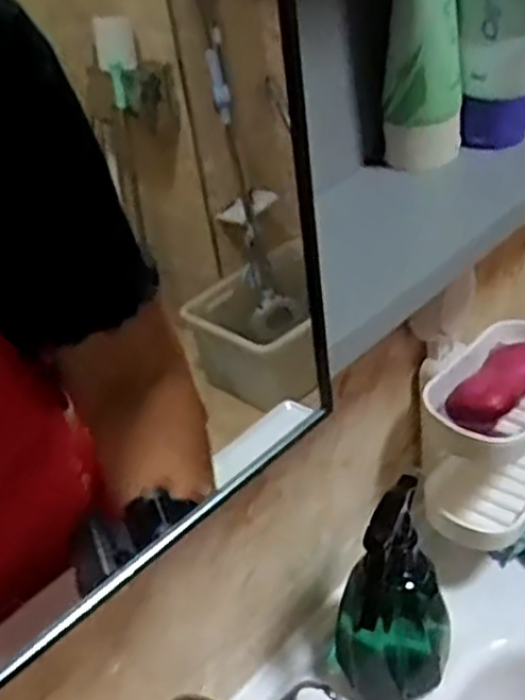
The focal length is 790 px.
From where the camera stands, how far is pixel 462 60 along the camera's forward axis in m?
0.430

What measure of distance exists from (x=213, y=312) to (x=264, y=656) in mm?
1257

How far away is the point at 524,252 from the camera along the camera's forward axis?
650mm

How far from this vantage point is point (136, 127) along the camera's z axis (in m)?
1.692

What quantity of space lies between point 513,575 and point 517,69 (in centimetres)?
38.4

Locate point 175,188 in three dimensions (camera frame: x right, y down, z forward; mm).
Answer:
(-180, -327, 1793)

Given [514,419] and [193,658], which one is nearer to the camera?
[193,658]

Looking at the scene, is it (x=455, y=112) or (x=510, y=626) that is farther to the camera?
(x=510, y=626)

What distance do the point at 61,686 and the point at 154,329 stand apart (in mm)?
265

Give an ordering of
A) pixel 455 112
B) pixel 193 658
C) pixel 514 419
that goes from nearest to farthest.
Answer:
pixel 455 112 → pixel 193 658 → pixel 514 419

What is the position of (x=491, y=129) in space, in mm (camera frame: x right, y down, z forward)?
(122, -114, 447)

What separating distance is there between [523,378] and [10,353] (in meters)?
0.344

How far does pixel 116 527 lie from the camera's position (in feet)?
1.832

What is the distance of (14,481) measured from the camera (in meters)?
0.565

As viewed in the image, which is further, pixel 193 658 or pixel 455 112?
pixel 193 658

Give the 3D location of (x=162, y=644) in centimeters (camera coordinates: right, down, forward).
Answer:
(-6.3, 18.3, 47.3)

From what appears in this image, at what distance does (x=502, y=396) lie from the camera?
52.9cm

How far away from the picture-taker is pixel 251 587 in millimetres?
526

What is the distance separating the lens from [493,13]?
0.415 m

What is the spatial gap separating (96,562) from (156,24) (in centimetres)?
124.8

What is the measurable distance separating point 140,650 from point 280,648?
0.151 m

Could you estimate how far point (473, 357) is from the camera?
608mm

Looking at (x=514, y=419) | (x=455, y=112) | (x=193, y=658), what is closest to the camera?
(x=455, y=112)
